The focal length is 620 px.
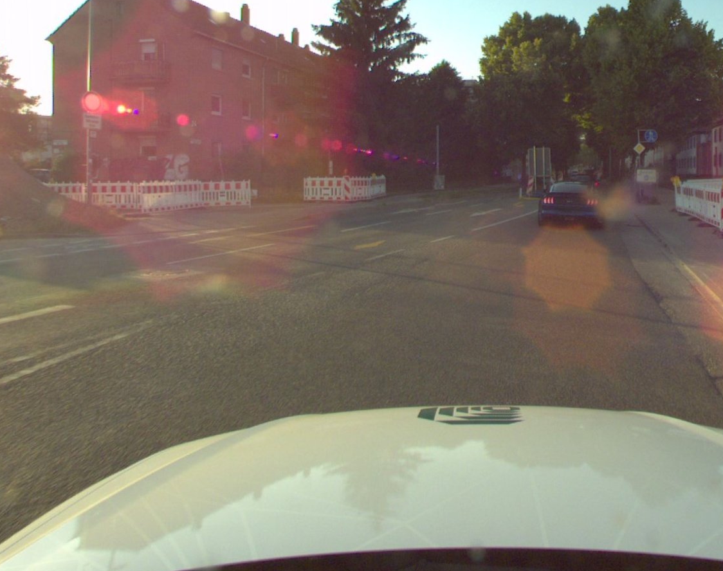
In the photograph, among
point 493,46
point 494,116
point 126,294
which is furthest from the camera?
point 493,46

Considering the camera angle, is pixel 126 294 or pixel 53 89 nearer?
pixel 126 294

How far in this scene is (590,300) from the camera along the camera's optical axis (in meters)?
7.53

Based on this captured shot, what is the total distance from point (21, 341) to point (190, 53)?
32821mm

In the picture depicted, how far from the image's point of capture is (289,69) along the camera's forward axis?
4638cm

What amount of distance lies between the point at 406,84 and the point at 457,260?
3403cm

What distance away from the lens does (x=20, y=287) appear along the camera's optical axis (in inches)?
371

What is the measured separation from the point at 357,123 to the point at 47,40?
18.9 metres

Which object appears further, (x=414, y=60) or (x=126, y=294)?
(x=414, y=60)

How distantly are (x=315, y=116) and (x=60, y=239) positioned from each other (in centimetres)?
3713

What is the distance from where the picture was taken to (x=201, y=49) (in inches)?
1442

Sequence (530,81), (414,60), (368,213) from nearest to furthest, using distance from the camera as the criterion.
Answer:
1. (368,213)
2. (414,60)
3. (530,81)

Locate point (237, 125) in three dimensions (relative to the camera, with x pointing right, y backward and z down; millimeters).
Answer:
(-7810, -40866, -10211)

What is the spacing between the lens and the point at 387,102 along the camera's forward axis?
42490 millimetres

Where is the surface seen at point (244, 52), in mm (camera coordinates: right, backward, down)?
(-7624, -40671, -15091)

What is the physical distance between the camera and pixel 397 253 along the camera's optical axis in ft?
39.1

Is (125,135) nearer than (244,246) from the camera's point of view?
No

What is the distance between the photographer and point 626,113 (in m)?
28.0

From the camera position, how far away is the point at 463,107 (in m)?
63.5

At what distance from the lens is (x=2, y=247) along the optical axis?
49.6 ft

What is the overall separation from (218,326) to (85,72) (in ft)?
121

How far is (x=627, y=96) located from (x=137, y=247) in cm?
2257

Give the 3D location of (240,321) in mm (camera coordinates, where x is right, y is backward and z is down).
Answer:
(-1175, -6786, 326)
